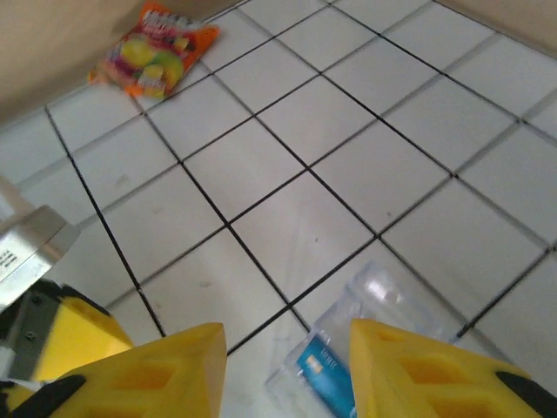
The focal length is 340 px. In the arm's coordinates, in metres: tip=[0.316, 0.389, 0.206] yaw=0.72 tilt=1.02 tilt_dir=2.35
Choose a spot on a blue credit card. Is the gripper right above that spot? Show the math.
Blue credit card: pixel (325, 374)
Going straight down, the gripper lands at: (309, 388)
Gap right in the image ≈ 0.012 m
Gap up in the image ≈ 0.007 m
Image right, in the arm's axes = (cos(yaw), sin(yaw)) = (cos(0.72), sin(0.72)) = (0.752, 0.659)
Image up, in the arm's axes = (-sin(yaw), cos(yaw)) = (-0.659, 0.752)
Move = gap right × image right + gap up × image up = 0.012 × (0.752, 0.659) + 0.007 × (-0.659, 0.752) = (0.004, 0.013) m
Goal = tip + move = (0.316, 0.389) + (0.004, 0.013) = (0.320, 0.402) m
Distance to move = √(0.004² + 0.013²) = 0.014 m
Lined up (within 0.02 m)? 0.014 < 0.02, so yes
